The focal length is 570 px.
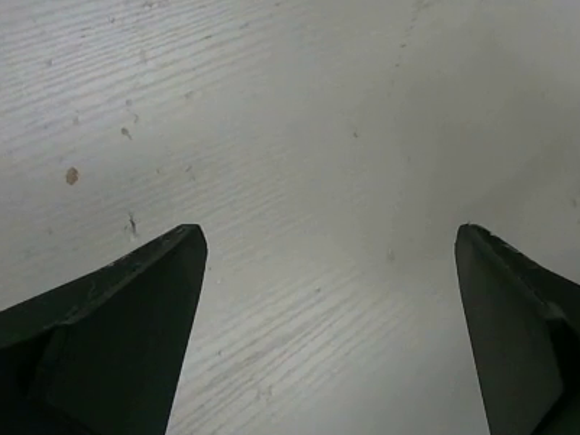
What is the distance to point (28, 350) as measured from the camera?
3.01 inches

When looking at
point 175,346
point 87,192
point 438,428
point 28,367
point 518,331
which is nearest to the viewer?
point 28,367

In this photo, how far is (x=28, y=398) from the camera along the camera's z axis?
7.6 cm

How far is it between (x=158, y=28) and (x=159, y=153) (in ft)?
0.16

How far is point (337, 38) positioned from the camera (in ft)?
0.85

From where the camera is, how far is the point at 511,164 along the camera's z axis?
0.32 metres

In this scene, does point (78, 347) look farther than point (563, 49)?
No

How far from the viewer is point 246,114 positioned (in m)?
0.24

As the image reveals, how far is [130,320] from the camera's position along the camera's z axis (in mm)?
109

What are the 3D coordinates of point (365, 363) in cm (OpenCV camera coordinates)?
(3.5, 6.7, 26.2)

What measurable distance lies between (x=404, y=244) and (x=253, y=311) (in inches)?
3.31

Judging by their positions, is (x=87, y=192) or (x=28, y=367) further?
(x=87, y=192)

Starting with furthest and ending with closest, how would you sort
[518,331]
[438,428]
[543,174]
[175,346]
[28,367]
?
[543,174] > [438,428] > [175,346] > [518,331] > [28,367]

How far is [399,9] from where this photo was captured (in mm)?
279

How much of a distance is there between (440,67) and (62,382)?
256mm

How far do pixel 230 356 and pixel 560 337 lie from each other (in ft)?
0.56

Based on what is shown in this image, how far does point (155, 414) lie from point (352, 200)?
15.7cm

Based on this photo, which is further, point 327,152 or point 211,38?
point 327,152

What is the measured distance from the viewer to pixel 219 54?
9.16 inches

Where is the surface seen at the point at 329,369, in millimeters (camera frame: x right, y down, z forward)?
(18, 66, 253)

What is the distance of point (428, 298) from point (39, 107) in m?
0.19

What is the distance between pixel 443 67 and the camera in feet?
0.96

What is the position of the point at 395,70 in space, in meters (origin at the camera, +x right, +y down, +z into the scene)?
(0.053, -0.074, 0.276)
